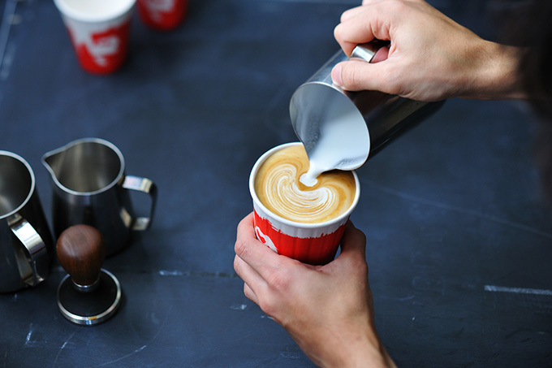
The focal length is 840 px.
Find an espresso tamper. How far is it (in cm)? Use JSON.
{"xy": [85, 278], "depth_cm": 69.9}
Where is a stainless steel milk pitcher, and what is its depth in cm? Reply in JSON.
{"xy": [351, 114], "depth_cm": 67.2}
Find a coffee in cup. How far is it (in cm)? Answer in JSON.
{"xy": [299, 205], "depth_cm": 66.5}
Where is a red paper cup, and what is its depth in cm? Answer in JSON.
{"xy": [295, 231], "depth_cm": 63.1}
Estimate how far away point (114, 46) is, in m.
0.933
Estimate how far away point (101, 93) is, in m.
0.942
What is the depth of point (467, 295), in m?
0.771
